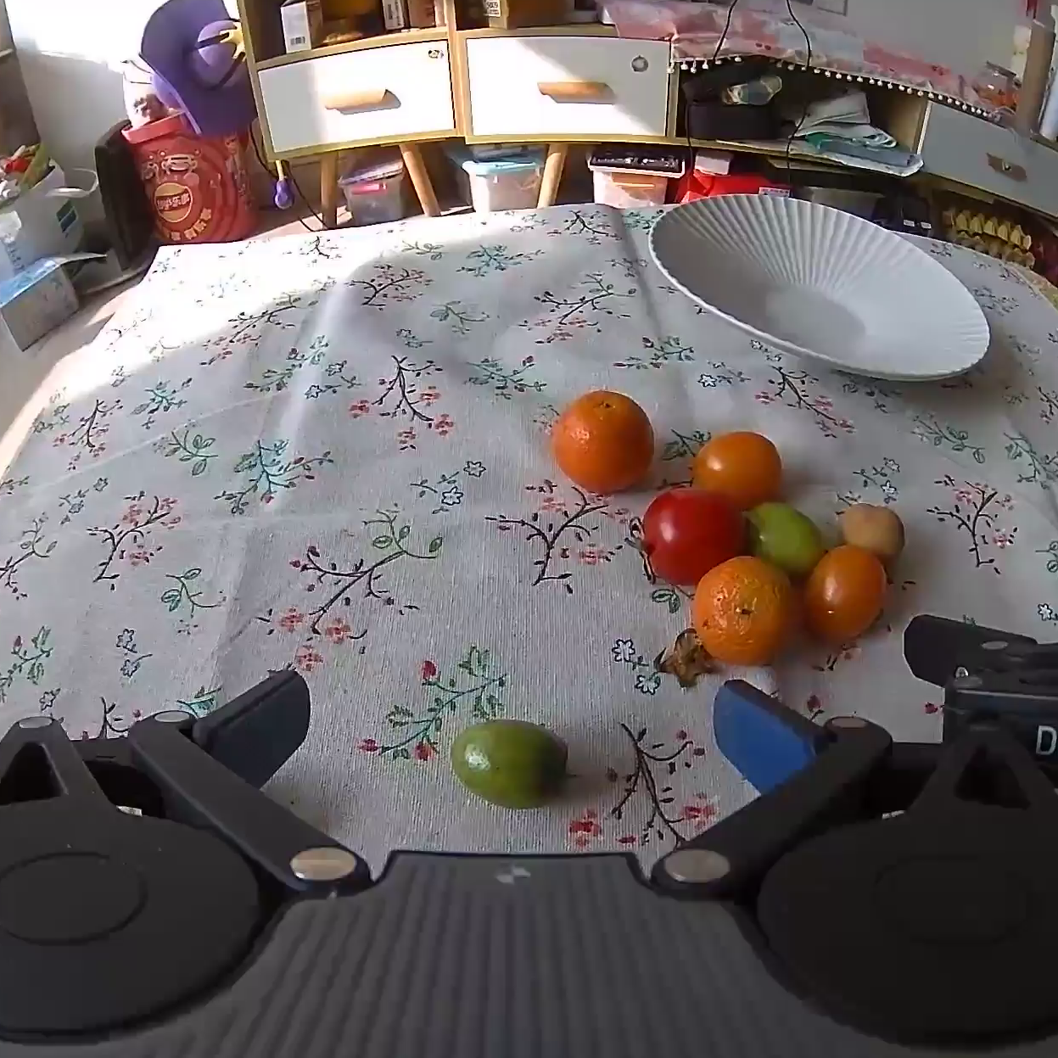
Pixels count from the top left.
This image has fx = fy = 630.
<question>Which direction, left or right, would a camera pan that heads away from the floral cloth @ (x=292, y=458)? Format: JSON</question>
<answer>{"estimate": "right"}</answer>
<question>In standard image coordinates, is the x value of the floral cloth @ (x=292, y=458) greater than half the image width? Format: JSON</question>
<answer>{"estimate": "no"}</answer>
